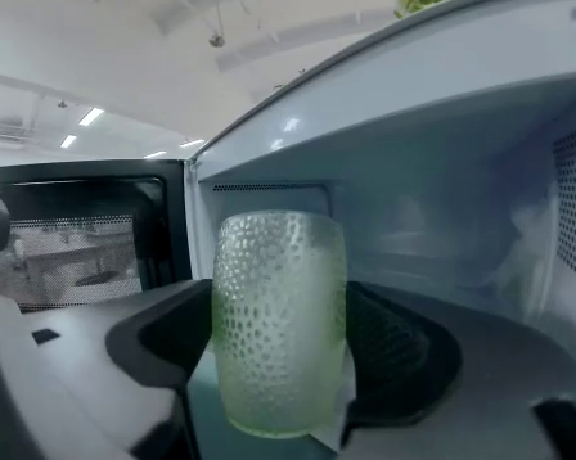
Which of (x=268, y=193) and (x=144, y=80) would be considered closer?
(x=268, y=193)

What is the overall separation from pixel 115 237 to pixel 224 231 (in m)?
0.189

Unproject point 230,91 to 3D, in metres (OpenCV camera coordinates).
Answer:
(-1.264, -2.975, 3.440)

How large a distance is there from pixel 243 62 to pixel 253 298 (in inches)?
167.92

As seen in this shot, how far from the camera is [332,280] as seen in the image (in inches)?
3.47

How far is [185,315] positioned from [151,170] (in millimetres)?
189

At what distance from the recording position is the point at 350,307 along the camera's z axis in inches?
3.38

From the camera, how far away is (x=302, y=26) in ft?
6.846

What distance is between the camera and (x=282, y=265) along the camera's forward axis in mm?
80

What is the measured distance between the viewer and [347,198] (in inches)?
14.98

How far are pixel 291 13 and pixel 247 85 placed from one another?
2.049 metres

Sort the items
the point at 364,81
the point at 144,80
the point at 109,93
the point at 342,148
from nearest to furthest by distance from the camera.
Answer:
the point at 364,81, the point at 342,148, the point at 109,93, the point at 144,80

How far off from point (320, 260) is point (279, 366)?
4.8 centimetres

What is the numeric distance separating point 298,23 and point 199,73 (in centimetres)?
200.7

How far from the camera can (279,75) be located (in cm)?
325.4

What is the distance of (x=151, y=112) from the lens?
217.3 centimetres

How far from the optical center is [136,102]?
74.80 inches

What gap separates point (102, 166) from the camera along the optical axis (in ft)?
0.497

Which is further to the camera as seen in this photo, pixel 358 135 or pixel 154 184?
pixel 154 184

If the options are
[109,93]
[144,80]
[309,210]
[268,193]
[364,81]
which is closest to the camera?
[364,81]

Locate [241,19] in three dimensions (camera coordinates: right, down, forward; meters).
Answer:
(-0.700, -3.081, 1.799)

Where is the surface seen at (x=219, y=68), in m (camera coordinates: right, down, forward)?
(-1.398, -3.177, 2.906)

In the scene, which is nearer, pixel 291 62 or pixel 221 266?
pixel 221 266
